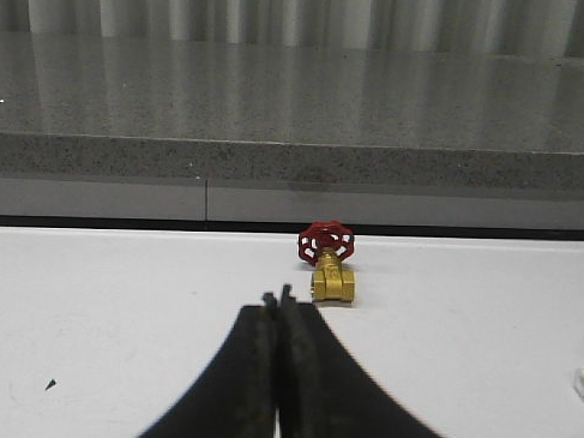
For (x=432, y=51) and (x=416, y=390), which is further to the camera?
(x=432, y=51)

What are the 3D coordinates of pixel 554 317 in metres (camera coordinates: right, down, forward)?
(0.214, 0.080, 0.491)

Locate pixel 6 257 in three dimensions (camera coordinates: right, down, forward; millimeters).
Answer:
(-260, 35, 532)

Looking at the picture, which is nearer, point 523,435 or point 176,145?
point 523,435

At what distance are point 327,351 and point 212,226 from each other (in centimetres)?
52.1

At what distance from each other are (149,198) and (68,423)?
27.8 cm

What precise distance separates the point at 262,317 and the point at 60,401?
0.306m

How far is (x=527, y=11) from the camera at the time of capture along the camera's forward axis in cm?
111.0

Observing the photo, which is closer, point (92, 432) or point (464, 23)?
point (92, 432)

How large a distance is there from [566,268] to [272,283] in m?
0.281

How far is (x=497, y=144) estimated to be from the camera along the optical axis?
59.5cm

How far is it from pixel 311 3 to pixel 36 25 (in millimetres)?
513

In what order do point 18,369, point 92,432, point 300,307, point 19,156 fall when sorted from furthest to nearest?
point 19,156 > point 18,369 > point 92,432 > point 300,307

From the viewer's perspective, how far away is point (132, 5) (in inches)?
41.69

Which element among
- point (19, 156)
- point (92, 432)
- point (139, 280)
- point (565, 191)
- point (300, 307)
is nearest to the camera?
point (300, 307)

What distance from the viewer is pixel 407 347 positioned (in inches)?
17.48

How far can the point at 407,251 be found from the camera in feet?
1.917

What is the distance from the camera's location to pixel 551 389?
0.410 metres

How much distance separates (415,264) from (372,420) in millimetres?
497

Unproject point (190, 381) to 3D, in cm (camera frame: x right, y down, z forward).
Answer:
(-6.8, 10.9, 39.6)

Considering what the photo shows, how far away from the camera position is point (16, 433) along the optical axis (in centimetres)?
34.6

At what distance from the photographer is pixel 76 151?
556 mm

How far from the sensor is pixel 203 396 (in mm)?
85
